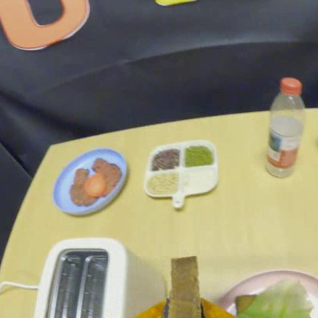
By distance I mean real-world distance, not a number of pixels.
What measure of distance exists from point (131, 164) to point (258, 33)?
1.772 ft

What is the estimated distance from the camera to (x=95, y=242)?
0.29 meters

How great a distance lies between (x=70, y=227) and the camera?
0.53 meters

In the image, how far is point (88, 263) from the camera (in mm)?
280

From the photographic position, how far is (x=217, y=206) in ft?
1.54

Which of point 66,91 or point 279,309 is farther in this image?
point 66,91

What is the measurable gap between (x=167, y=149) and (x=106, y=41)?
0.40m

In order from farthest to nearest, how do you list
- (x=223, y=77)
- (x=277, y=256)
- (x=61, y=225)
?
(x=223, y=77) → (x=61, y=225) → (x=277, y=256)

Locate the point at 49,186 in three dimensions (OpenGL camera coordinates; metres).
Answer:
(-0.313, -0.077, -0.667)

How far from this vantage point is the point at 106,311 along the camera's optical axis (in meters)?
0.22

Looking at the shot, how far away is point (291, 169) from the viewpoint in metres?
0.46

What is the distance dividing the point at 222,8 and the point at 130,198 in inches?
23.80

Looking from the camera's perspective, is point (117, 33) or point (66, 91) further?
point (66, 91)

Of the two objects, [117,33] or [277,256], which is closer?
[277,256]

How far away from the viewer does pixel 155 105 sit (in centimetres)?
77.9

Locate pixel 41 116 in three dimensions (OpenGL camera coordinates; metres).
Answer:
(-0.411, 0.181, -0.805)

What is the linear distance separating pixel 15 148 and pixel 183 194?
731 mm

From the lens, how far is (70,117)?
0.81m

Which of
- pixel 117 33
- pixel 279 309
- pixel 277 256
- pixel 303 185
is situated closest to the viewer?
pixel 279 309

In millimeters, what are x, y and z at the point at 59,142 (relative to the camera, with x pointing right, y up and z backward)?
(-369, 80, -888)

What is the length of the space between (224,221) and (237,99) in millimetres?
480

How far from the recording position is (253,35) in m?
0.59

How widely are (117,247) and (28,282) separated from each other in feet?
1.15
